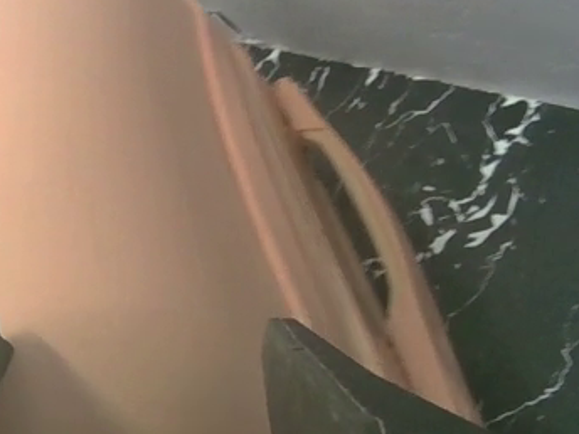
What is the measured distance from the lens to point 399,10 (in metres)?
0.416

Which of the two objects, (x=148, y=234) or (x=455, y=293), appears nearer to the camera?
(x=148, y=234)

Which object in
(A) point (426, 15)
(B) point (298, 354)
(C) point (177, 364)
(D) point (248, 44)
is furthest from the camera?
(D) point (248, 44)

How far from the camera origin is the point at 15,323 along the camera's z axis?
0.148 m

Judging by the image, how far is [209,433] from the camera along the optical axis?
150 millimetres

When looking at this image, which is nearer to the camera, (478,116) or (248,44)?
(478,116)

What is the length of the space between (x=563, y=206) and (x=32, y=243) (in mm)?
268

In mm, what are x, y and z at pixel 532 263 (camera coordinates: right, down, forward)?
(105, 21, 352)

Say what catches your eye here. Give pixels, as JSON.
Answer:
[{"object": "side handle", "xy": [386, 232]}]

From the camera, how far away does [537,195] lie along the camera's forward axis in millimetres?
369

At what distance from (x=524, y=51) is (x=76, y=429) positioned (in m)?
0.307

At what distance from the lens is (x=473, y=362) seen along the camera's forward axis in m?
0.341

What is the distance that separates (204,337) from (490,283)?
225mm

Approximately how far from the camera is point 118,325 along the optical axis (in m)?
0.154

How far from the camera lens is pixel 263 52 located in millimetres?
566

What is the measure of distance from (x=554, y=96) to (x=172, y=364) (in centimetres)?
29.8

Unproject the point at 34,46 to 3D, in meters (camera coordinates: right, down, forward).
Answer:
(-0.071, -0.048, 0.197)

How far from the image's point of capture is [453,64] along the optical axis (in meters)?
0.427
